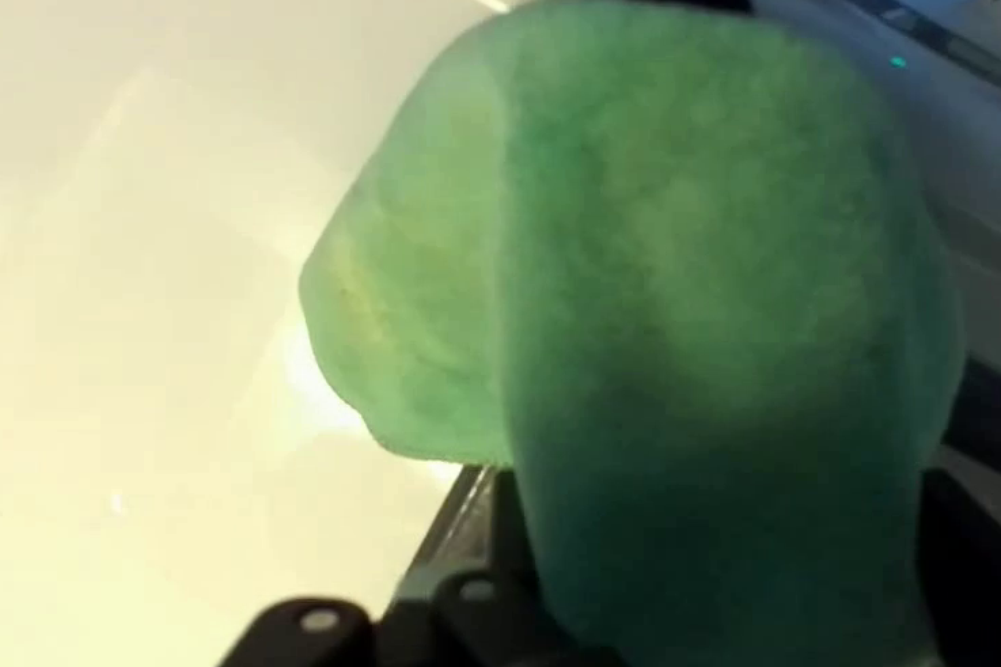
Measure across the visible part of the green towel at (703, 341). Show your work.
Real size ≈ 6.9 cm
Endpoints: (528, 517), (902, 143)
Size in the image = √((902 - 528)² + (517 - 143)²) = 529 px
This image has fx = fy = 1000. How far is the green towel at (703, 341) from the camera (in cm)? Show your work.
Distance = focal length × real size / size in the image = 1000 × 6.9 / 529 = 13.0 cm
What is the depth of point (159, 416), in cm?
23.3
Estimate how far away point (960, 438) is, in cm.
21.4
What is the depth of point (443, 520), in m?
0.229
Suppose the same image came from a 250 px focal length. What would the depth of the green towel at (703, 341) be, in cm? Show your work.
Distance = focal length × real size / size in the image = 250 × 6.9 / 529 = 3.3 cm
